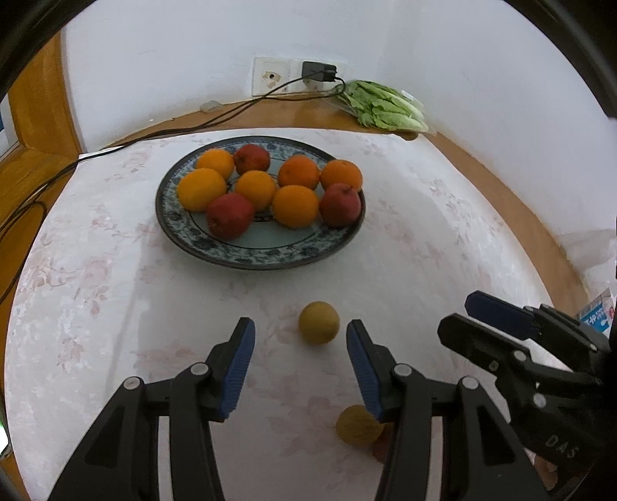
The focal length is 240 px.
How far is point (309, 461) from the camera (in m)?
0.09
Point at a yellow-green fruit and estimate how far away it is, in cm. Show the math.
Location: (320, 322)
Endpoints: (319, 301), (319, 344)
Apparent size = 344 - 301 = 43 px
Physical size ≈ 2.4 cm
Depth = focal length * physical size / apparent size = 240 * 2.4 / 43 = 13.4 cm
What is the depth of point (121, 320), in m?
0.12
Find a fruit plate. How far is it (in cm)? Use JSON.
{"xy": [268, 246], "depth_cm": 16.3}
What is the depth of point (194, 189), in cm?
15.2
